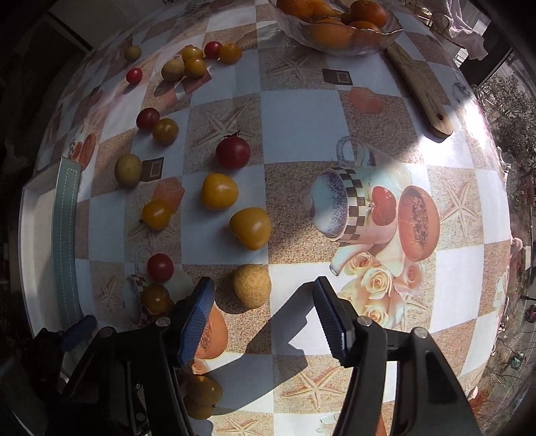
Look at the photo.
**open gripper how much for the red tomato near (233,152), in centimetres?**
2.2

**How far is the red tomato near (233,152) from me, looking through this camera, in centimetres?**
12.2

